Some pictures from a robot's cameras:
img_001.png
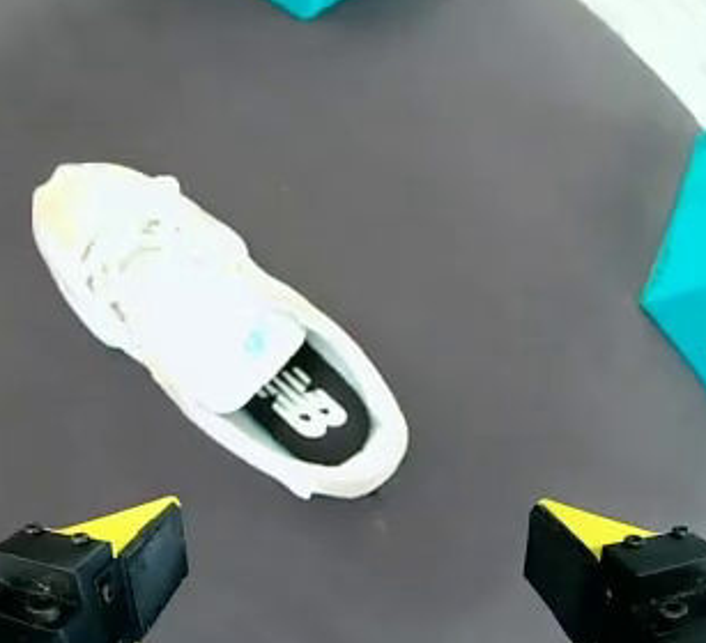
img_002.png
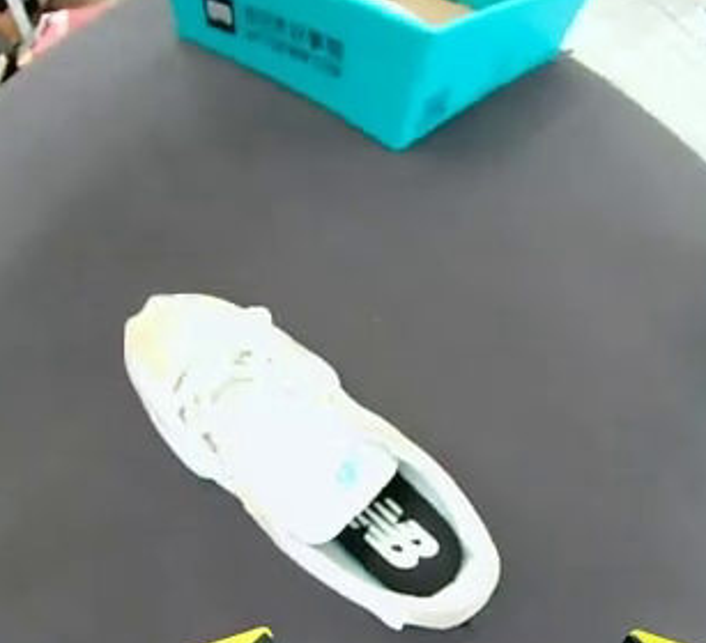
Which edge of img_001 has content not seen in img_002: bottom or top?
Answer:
Bottom.
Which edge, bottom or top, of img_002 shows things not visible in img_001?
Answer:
Top.
